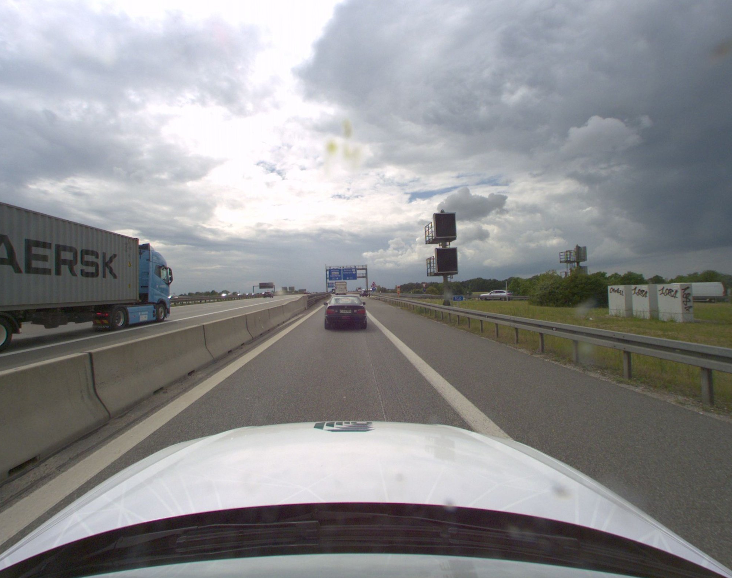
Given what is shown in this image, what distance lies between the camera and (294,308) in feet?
72.7

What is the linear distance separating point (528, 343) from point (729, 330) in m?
9.28

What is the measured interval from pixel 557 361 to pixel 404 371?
3627 millimetres

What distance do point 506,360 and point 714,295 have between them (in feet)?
167

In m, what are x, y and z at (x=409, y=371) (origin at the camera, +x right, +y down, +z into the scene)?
(0.79, 1.51, 6.74)

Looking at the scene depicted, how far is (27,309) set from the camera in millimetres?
9555

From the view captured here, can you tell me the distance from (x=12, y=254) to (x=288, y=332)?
825cm

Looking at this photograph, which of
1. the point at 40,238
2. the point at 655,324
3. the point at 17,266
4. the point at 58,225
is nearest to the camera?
the point at 17,266

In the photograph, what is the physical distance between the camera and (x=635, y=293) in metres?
20.8

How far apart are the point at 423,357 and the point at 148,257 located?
15042mm

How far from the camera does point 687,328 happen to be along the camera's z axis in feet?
47.7

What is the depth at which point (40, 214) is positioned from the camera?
392 inches

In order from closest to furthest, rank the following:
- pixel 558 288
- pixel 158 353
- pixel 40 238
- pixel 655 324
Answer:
pixel 158 353, pixel 40 238, pixel 655 324, pixel 558 288

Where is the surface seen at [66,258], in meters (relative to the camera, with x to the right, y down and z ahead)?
(-9.94, -0.99, 11.04)

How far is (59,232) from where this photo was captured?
35.2 feet

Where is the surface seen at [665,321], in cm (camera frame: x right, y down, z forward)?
(1314, 143, 1691)

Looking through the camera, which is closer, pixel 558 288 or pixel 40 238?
pixel 40 238

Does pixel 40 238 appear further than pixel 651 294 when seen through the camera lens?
No

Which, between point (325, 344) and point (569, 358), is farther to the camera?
point (325, 344)

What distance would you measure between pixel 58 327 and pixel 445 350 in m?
12.1

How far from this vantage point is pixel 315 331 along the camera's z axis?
13251 millimetres

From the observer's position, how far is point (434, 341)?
34.9 ft

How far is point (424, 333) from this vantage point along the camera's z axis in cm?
1258
